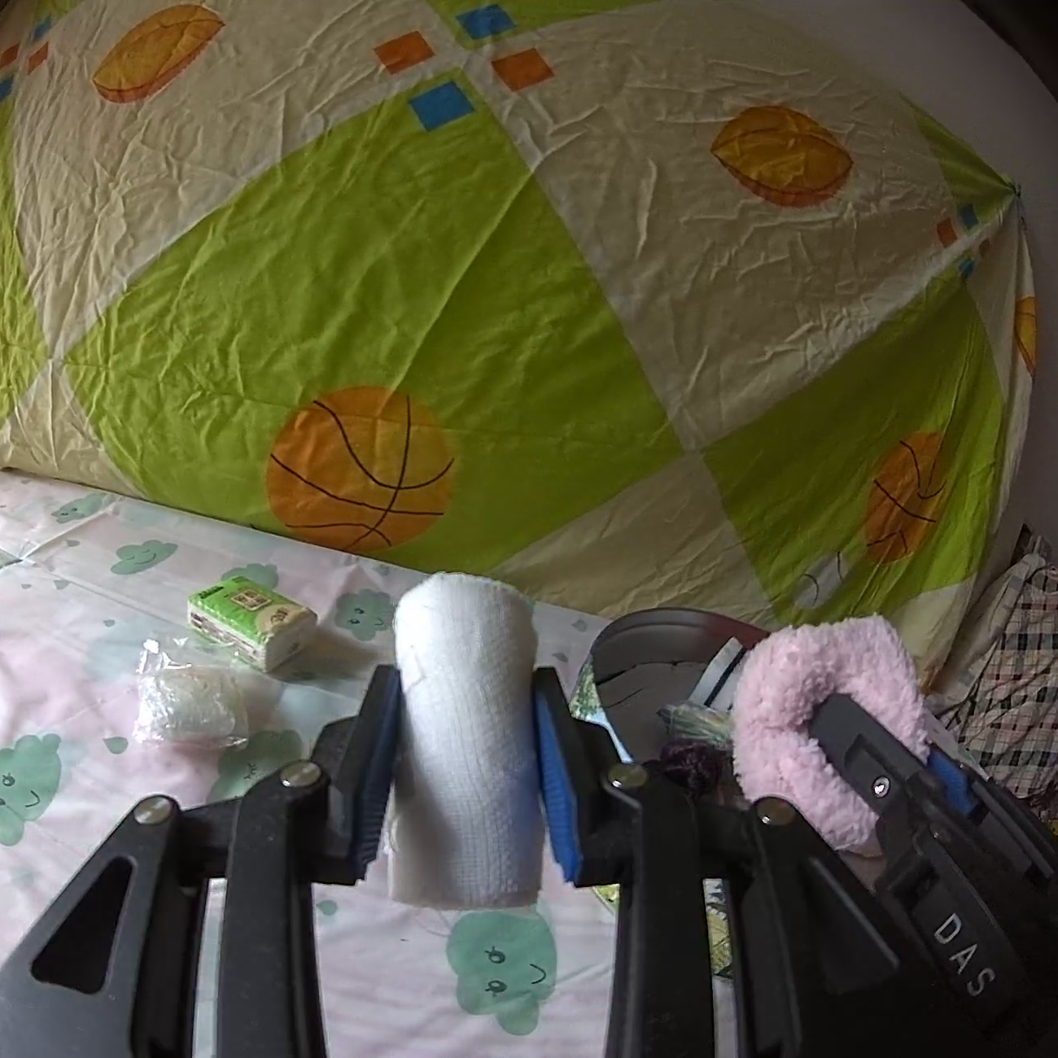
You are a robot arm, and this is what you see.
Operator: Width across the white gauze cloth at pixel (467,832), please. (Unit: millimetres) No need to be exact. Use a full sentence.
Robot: The white gauze cloth at pixel (467,832) has a width of 28 mm.
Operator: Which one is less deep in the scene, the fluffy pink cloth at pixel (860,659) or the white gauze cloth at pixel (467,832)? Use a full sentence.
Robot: From the camera's viewpoint, the closer of the fluffy pink cloth at pixel (860,659) and the white gauze cloth at pixel (467,832) is the white gauze cloth.
